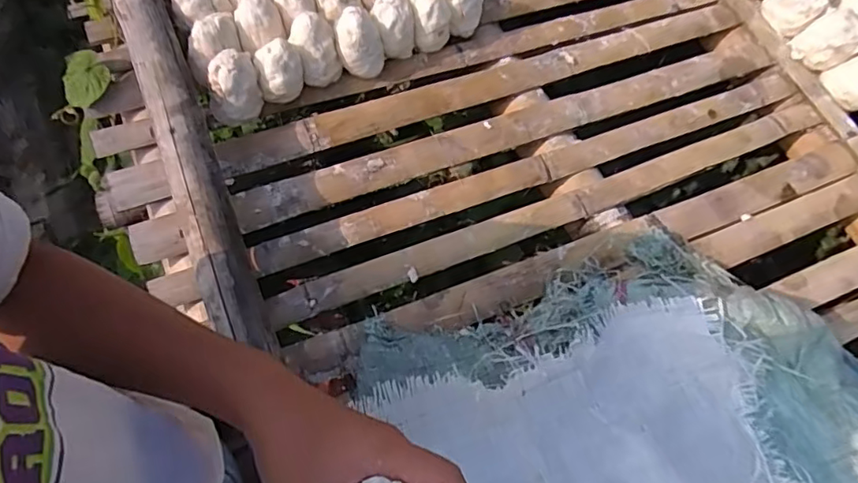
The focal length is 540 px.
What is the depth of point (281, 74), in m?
0.678
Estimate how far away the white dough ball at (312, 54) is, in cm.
73.1
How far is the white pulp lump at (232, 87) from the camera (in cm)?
69.2
